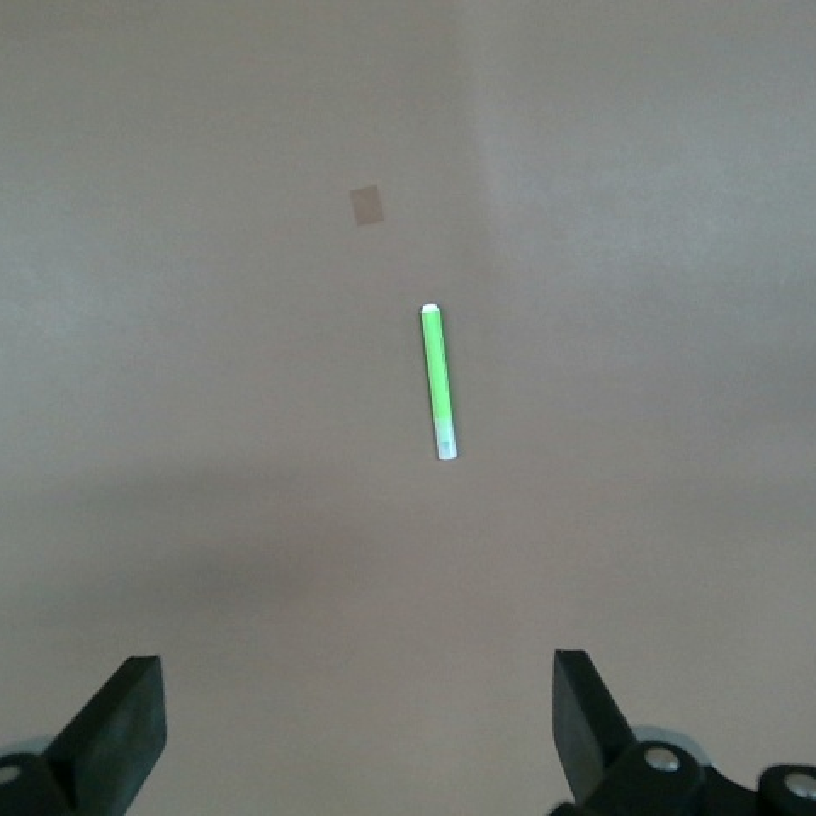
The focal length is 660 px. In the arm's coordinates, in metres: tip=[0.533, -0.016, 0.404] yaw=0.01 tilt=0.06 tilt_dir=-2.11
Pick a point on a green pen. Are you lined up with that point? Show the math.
Green pen: pixel (429, 313)
Going straight down, the gripper lands at: (405, 421)
Offset right in the picture ≈ 0.021 m
Offset up in the picture ≈ 0.092 m
Picture right, in the arm's axes = (cos(yaw), sin(yaw)) = (cos(0.01), sin(0.01)) = (1.000, 0.010)
Picture up, in the arm's axes = (-sin(yaw), cos(yaw)) = (-0.010, 1.000)
Move = offset right × picture right + offset up × picture up = 0.021 × (1.000, 0.010) + 0.092 × (-0.010, 1.000) = (0.020, 0.092) m
Goal = tip + move = (0.533, -0.016) + (0.020, 0.092) = (0.553, 0.076) m
Length of the move = √(0.020² + 0.092²) = 0.094 m
Lined up (within 0.02 m)? 0.094 ≥ 0.02, so no
